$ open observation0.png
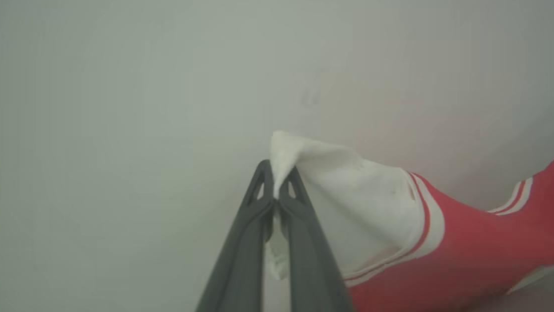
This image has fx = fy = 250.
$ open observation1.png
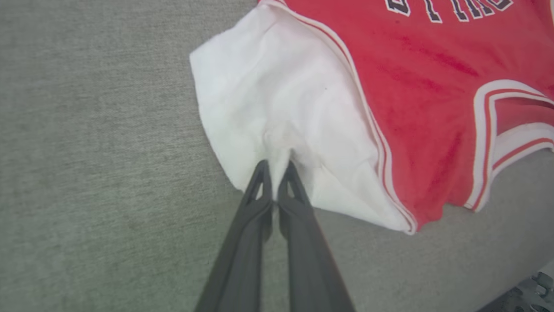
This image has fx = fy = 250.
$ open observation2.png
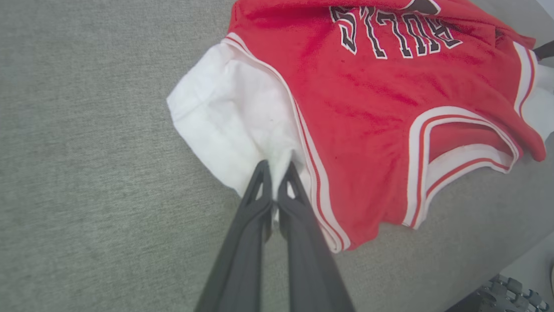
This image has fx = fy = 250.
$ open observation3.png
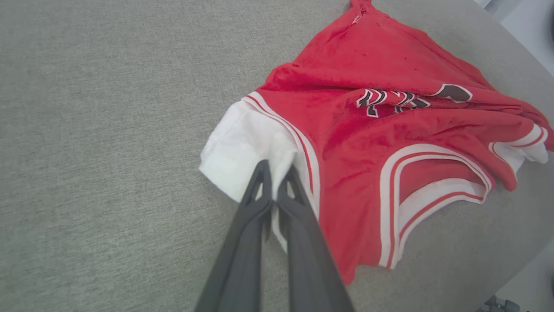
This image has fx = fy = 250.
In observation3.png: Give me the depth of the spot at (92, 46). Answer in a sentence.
The camera's distance to the spot at (92, 46) comes out to 0.213 metres.

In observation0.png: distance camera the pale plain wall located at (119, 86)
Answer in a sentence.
Relative to the camera, the pale plain wall located at (119, 86) sits at a depth of 0.209 metres.

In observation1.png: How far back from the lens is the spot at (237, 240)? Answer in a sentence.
The camera sees the spot at (237, 240) at a depth of 0.067 metres.

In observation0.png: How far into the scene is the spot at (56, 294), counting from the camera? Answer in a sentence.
Measured from the camera, the spot at (56, 294) is 0.283 metres away.

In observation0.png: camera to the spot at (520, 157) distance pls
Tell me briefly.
The spot at (520, 157) sits 0.300 metres from the camera.

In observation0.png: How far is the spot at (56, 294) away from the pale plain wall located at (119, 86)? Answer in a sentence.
The distance separating the spot at (56, 294) and the pale plain wall located at (119, 86) is roughly 0.263 metres.

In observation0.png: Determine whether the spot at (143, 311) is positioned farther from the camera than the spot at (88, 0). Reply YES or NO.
YES

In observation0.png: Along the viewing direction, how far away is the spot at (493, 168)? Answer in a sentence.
The camera is separated from the spot at (493, 168) by 0.299 metres.

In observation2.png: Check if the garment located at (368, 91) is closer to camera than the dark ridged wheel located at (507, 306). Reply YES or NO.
YES

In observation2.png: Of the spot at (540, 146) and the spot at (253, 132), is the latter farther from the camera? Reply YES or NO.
NO

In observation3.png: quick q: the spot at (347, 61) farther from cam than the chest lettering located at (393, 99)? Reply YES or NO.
YES

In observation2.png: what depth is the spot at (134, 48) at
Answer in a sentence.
Looking through the camera, the spot at (134, 48) is about 0.171 metres away.

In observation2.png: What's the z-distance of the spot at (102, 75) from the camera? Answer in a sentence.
Seen from the camera, the spot at (102, 75) lies at a depth of 0.160 metres.

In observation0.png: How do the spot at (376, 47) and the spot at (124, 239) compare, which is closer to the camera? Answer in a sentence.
Comparing the spot at (376, 47) and the spot at (124, 239), the smaller distance from the camera belongs to the spot at (376, 47).

